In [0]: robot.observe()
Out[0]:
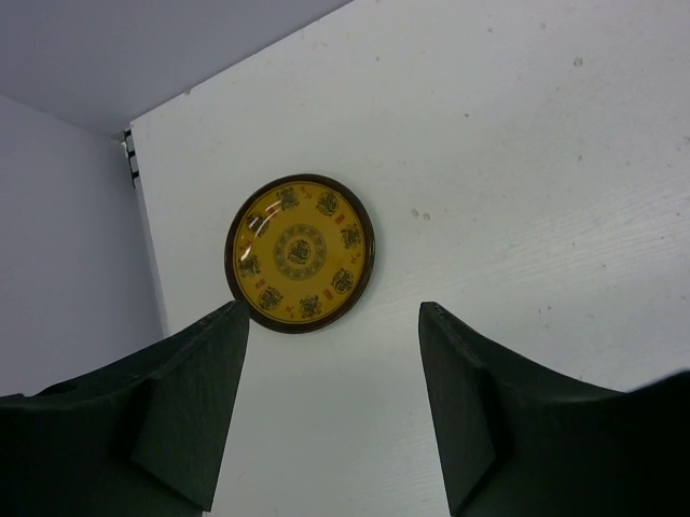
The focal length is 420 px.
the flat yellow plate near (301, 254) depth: 40 cm.
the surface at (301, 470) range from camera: 40 cm.
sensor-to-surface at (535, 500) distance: 6 cm.
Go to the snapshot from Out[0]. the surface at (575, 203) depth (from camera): 34 cm.
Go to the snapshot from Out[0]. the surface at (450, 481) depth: 11 cm.
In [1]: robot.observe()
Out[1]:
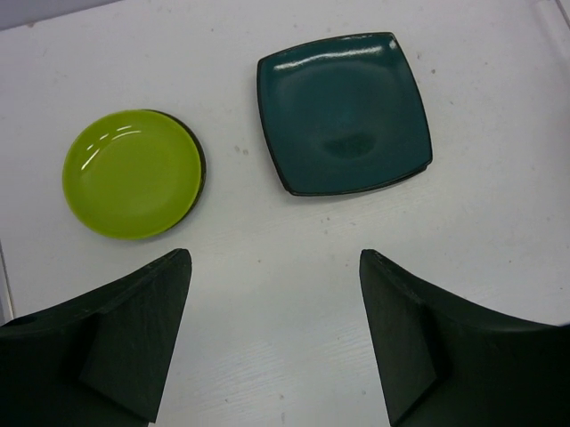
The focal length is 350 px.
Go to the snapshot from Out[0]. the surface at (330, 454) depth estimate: 39 cm.
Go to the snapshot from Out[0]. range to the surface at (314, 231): 40 cm.
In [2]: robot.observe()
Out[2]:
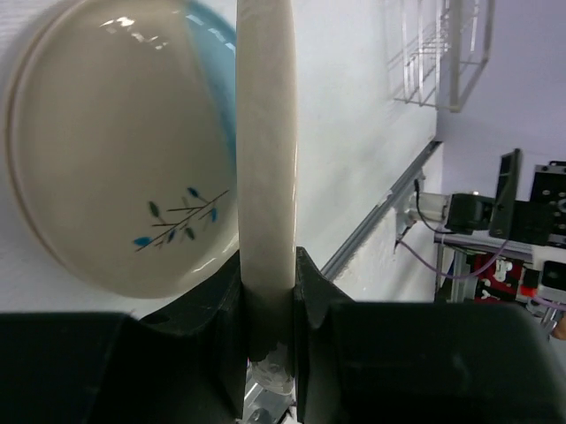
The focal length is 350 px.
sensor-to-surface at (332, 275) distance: 54 cm.
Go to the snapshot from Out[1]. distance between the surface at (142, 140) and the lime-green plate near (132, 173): 4 cm.
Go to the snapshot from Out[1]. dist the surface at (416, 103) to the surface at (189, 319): 36 cm.
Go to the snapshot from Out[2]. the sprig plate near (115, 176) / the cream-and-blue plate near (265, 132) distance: 18 cm.
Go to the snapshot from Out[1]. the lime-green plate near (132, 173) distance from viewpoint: 40 cm.
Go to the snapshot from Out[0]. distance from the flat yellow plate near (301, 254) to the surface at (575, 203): 24 cm.
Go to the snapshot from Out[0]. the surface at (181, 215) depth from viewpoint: 48 cm.
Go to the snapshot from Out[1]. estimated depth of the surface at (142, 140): 40 cm.
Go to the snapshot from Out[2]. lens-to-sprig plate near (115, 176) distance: 23 cm.
